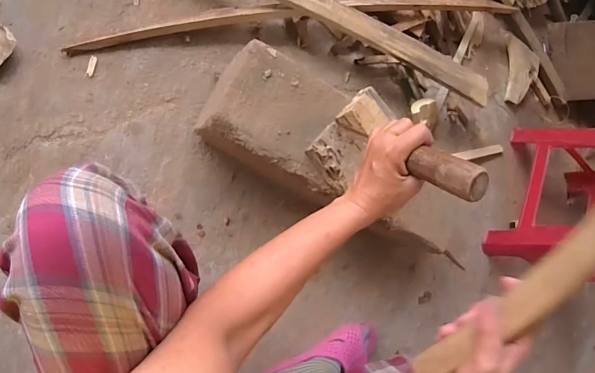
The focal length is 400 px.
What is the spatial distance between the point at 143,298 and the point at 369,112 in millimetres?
426

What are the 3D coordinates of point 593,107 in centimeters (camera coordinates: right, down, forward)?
(109.0, -26.5, 114.3)

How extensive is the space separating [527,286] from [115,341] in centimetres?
30.2

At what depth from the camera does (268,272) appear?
13.92 inches

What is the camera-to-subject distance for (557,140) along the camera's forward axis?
863 mm

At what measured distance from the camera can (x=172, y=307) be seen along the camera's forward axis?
0.284 metres

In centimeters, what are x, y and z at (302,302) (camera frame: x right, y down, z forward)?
(0.8, 21.7, 72.1)

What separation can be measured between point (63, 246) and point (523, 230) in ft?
3.019

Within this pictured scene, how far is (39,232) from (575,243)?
14.34 inches

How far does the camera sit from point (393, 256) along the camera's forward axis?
80.5 cm

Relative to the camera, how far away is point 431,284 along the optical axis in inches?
33.54

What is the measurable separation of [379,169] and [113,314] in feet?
0.974

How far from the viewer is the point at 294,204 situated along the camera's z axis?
748mm

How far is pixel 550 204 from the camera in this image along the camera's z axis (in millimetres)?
1148

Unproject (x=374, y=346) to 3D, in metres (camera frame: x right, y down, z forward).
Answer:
(0.159, 0.340, 0.783)

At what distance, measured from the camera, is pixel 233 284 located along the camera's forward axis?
1.104 feet

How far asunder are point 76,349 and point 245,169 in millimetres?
489

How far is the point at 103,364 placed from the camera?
0.227 m

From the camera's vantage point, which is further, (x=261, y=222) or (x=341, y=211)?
(x=261, y=222)
